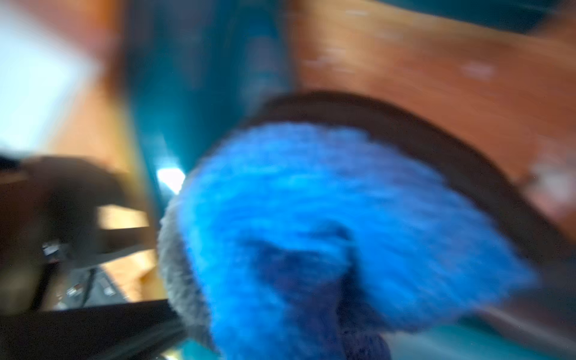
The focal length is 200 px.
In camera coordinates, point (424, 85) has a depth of 10.6 cm.
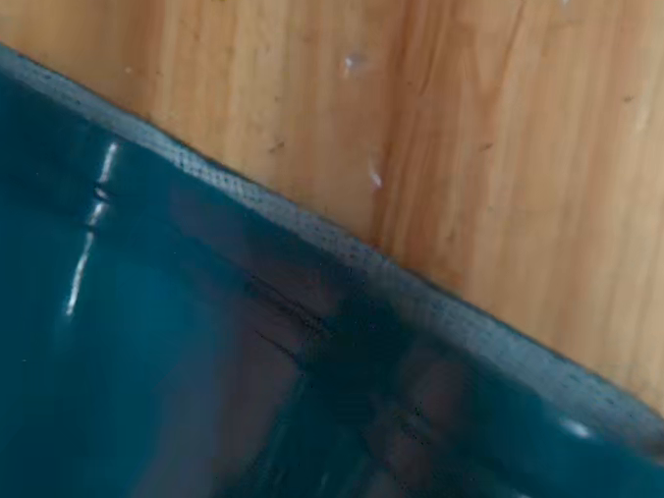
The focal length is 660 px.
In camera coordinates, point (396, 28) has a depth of 11.2 cm.
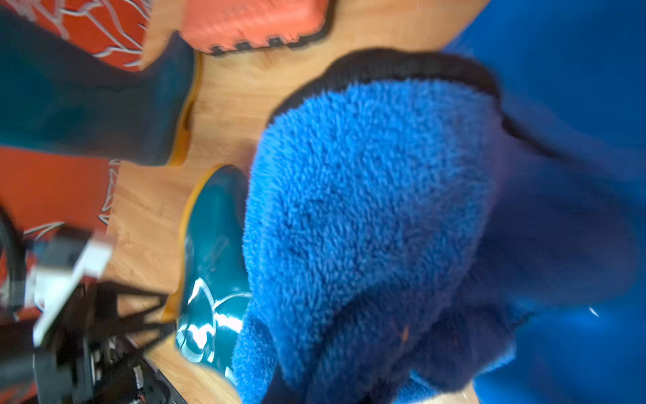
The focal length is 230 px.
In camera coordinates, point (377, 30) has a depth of 27.8 cm.
